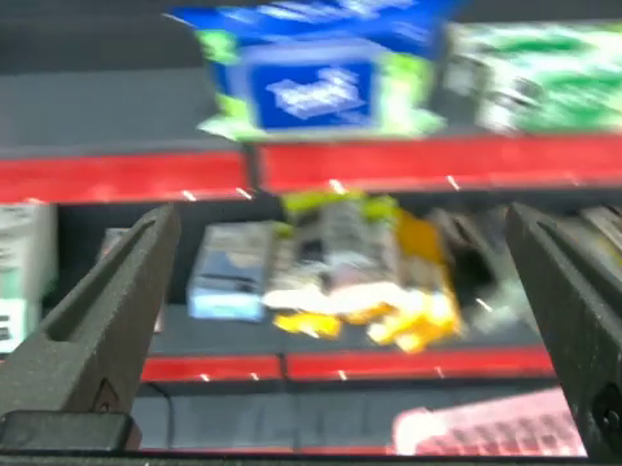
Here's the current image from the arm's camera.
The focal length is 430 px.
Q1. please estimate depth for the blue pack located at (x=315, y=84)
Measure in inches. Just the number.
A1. 12.6

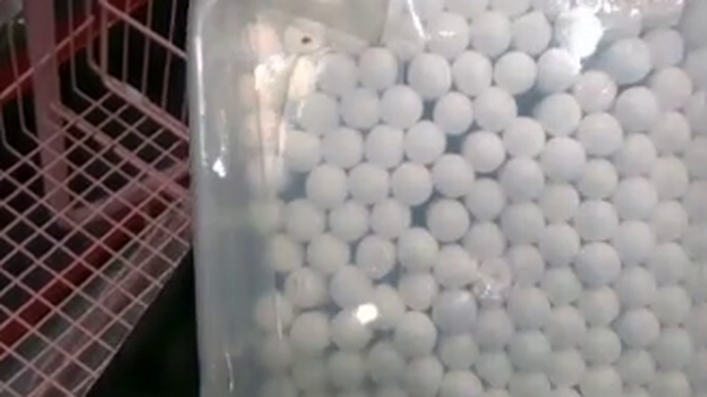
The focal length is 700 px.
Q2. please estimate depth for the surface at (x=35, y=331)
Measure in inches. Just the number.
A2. 45.1

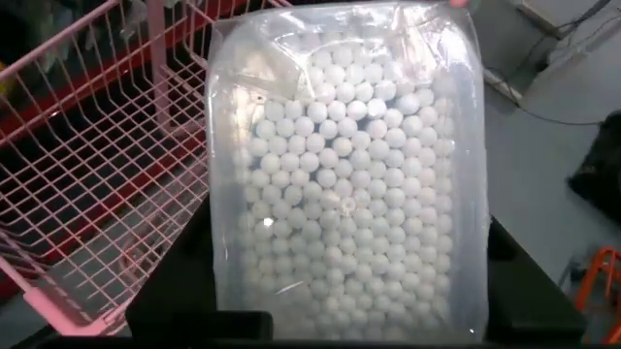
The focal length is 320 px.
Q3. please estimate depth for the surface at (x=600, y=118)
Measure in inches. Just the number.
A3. 60.1

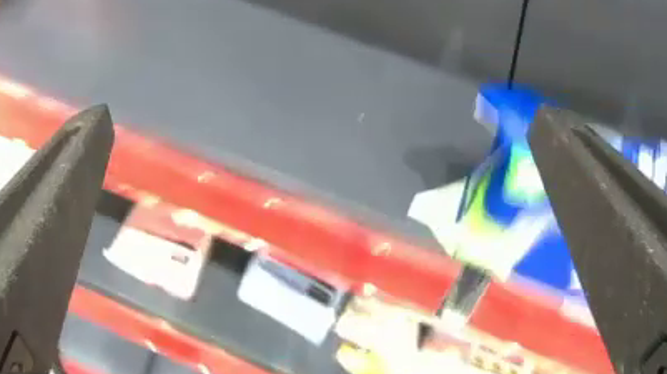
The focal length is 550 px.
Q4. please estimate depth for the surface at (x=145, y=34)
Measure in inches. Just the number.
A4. 14.2

